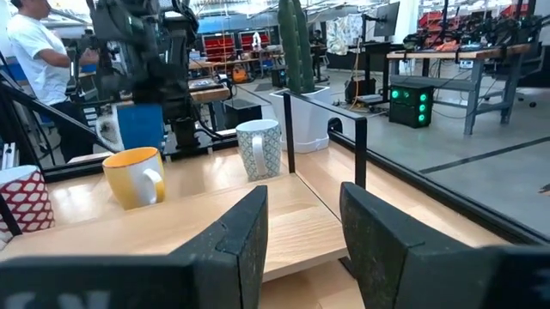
the spot at column 64, row 248 camera depth - 0.34 m
the red-patterned mug at column 21, row 202 depth value - 0.43 m
proximity winner the spot at column 178, row 235 vs the spot at column 259, row 47 - the spot at column 178, row 235
